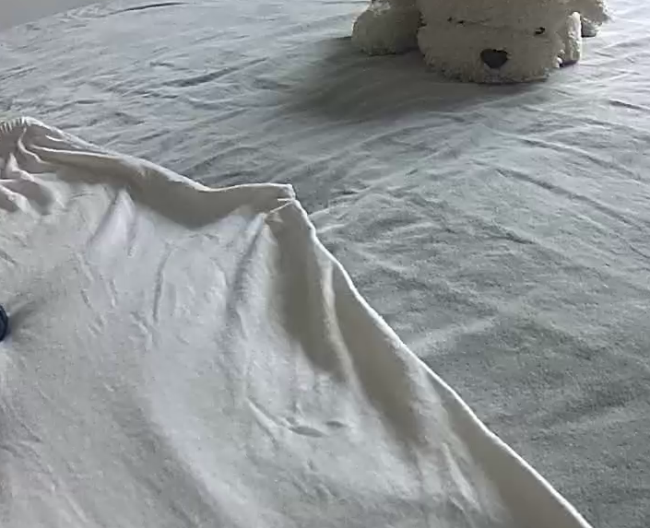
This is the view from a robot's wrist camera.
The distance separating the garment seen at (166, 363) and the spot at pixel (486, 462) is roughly 113 mm.
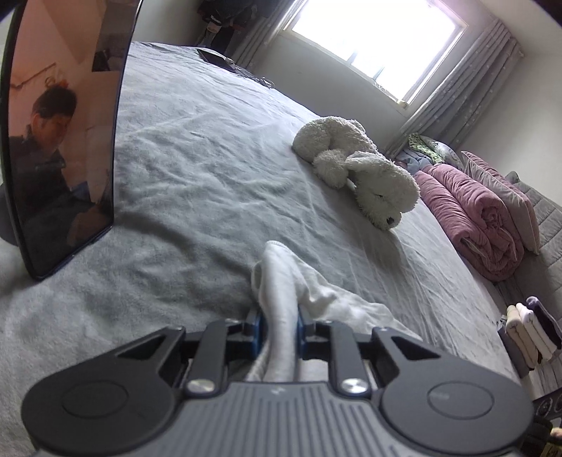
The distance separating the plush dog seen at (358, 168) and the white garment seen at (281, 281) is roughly 329 mm.
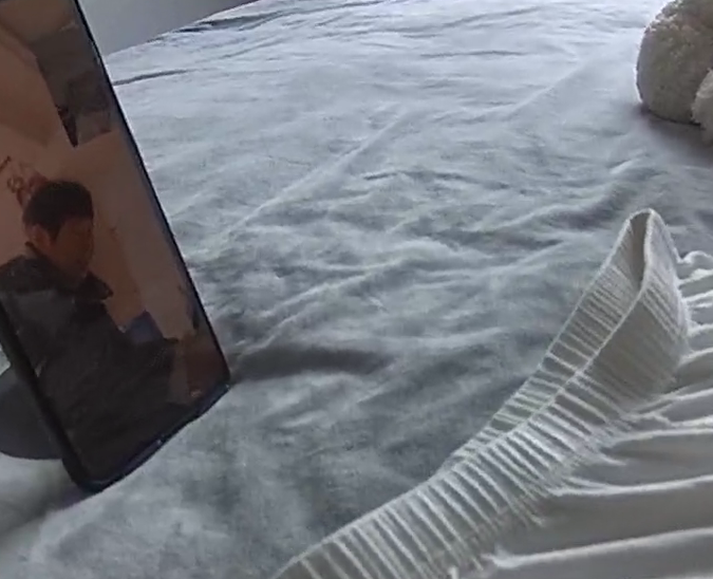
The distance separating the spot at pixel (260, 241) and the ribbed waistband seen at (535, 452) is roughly 209 mm.
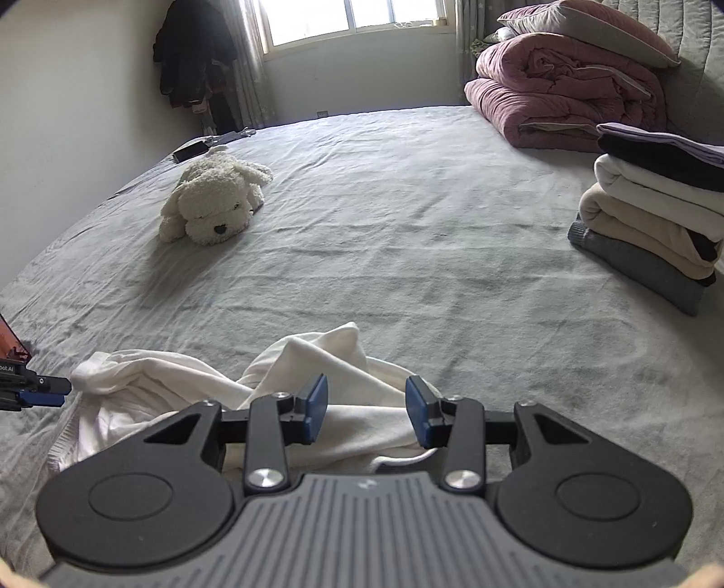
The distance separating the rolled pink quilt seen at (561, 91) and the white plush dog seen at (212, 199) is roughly 824 mm.
